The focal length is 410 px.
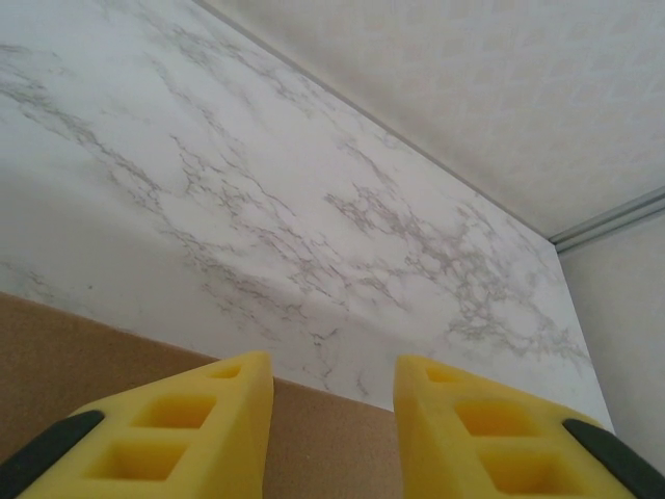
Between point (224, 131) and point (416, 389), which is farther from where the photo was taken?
point (224, 131)

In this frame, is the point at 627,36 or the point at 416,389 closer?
the point at 416,389

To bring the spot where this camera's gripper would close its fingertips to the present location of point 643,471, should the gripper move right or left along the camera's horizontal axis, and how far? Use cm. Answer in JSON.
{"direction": "right", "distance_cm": 4.0}

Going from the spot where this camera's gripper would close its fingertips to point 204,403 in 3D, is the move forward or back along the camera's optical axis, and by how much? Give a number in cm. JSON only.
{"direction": "back", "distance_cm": 2.4}

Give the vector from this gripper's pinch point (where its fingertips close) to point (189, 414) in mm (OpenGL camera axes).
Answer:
(-26, 0, 22)

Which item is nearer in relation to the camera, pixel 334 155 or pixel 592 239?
pixel 334 155

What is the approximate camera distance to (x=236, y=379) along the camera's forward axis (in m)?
0.077

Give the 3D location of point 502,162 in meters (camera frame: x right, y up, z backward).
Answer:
(0.278, 0.138, -0.657)

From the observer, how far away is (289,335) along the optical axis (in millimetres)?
315

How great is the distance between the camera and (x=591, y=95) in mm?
538

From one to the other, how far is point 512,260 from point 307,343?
1.443ft

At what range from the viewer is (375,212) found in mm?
456

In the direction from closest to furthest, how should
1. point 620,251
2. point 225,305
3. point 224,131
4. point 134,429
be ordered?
point 134,429 → point 225,305 → point 224,131 → point 620,251

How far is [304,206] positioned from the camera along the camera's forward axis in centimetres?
38.8

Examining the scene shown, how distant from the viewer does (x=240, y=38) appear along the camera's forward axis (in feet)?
1.432

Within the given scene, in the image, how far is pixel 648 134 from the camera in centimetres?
59.7

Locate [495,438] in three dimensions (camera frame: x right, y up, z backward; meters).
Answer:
(0.024, -0.028, -0.060)

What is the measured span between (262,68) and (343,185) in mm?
154

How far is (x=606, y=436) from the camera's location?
6.1 cm

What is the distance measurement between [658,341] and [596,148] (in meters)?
0.328

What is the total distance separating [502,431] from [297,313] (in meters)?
0.265

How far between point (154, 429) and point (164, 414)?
0.037 ft

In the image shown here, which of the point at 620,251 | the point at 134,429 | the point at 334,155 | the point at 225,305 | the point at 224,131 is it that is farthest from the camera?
the point at 620,251

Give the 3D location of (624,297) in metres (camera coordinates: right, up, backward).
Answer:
(0.518, -0.088, -0.710)

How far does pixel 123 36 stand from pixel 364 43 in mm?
272

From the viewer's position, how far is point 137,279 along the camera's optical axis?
0.260 meters

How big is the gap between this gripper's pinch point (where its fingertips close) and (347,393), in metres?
0.247
